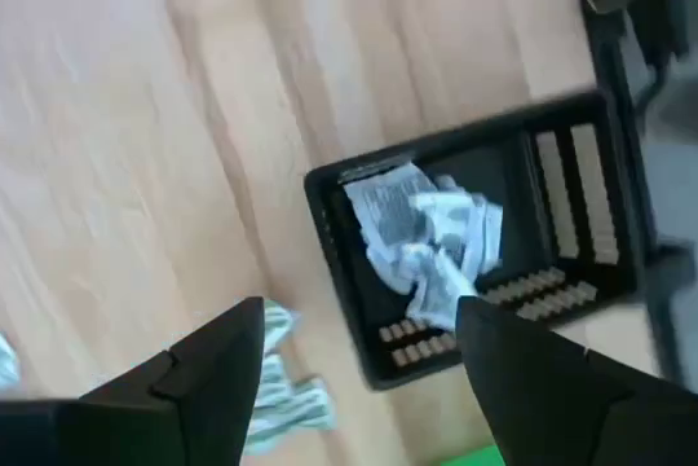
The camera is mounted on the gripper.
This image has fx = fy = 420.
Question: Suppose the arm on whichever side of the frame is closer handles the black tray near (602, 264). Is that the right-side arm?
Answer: Yes.

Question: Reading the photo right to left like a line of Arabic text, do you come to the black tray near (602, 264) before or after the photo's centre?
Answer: Before.

